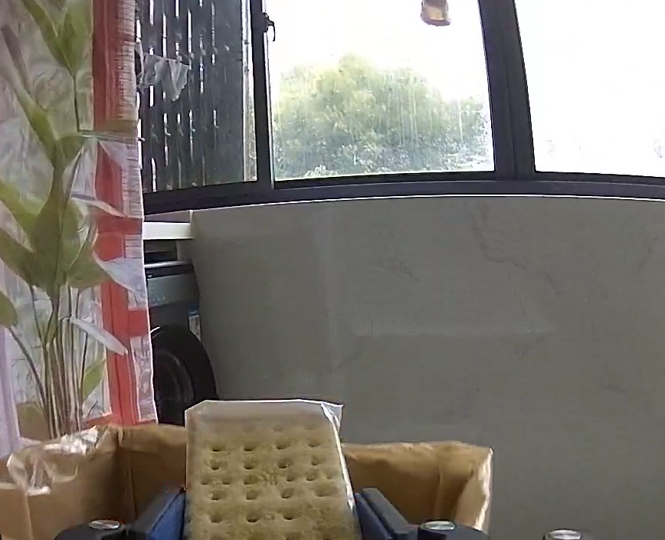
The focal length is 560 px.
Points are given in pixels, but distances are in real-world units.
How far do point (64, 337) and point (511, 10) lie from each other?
149.9cm

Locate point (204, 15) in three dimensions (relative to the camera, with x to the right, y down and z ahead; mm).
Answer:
(-417, -902, 1829)

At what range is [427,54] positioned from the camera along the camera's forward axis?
161.3cm

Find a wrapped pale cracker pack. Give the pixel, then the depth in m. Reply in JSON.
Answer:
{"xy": [270, 515], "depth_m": 0.118}

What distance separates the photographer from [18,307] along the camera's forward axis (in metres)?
0.682

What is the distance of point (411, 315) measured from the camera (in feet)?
4.942

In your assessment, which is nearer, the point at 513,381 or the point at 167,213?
the point at 513,381

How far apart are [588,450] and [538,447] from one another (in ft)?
0.482

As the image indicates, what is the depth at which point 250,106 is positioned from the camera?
1770 millimetres

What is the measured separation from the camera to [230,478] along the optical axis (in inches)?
5.00

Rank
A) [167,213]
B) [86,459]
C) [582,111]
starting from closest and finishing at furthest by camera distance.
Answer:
[86,459] → [582,111] → [167,213]

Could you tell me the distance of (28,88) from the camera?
0.702 meters

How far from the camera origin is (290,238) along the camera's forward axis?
1.584 metres

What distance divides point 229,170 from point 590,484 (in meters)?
1.433

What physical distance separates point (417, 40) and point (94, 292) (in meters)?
1.242

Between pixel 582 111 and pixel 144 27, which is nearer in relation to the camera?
pixel 582 111

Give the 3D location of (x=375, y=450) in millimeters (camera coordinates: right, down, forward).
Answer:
(30, 118, 367)

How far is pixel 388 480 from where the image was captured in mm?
352
